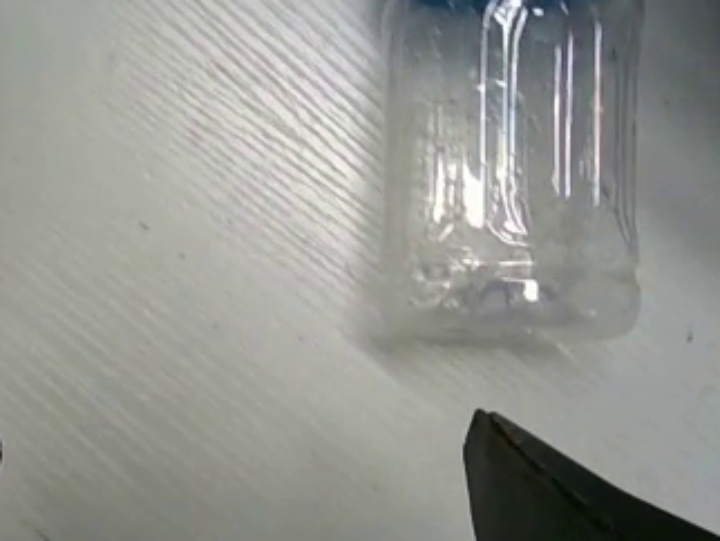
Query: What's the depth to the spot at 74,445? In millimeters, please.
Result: Approximately 249 mm.
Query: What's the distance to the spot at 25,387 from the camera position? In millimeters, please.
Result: Somewhere near 249 mm.
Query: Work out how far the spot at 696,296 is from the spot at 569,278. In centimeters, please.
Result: They're about 4 cm apart.
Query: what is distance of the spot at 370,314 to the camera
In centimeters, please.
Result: Approximately 26 cm.
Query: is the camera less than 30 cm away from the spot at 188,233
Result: yep
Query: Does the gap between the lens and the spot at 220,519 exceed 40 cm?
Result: nope
